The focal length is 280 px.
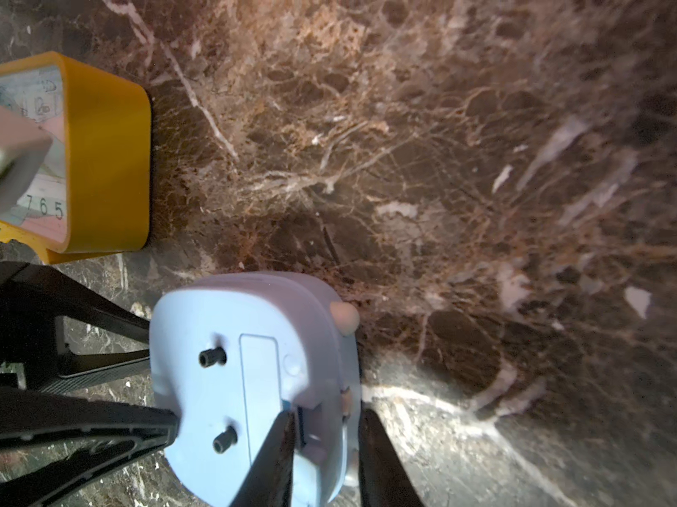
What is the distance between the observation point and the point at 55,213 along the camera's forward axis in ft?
0.570

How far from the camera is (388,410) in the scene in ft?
0.396

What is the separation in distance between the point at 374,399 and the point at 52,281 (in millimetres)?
160

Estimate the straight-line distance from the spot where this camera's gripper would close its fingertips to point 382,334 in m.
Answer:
0.040

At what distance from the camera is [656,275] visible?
0.085m

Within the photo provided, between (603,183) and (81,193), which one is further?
(81,193)

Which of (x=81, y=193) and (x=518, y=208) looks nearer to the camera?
(x=518, y=208)

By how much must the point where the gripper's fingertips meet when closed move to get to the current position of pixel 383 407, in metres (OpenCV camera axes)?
(0.023, 0.009, 0.028)

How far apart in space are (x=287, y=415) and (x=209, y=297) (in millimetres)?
47

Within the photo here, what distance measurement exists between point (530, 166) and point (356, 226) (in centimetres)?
6.2

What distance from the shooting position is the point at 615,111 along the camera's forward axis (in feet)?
0.282

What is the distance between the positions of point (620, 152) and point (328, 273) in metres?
0.101

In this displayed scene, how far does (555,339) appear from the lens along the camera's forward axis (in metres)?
0.095

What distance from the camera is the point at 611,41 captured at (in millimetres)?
85

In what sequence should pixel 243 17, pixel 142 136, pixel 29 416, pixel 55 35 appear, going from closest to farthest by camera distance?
pixel 29 416
pixel 243 17
pixel 142 136
pixel 55 35

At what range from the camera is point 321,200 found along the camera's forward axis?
0.416ft

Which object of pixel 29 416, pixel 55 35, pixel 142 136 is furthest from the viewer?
pixel 55 35

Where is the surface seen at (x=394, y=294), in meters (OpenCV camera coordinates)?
(0.022, 0.016, 0.116)

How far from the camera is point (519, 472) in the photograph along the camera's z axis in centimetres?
10.2

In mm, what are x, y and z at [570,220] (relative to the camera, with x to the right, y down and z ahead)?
(71, -9, 92)

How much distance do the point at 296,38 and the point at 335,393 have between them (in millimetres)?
137

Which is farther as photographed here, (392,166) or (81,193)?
(81,193)

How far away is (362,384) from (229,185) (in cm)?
11.3

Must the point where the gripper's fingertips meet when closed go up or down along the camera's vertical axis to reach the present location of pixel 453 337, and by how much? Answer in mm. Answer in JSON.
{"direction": "up", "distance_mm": 24}

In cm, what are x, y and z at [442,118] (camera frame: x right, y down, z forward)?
(3.7, -4.4, 10.4)

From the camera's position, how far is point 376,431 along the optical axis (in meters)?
0.080

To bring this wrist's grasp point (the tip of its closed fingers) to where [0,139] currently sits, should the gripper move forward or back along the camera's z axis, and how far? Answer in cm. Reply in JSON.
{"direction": "back", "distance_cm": 1.9}
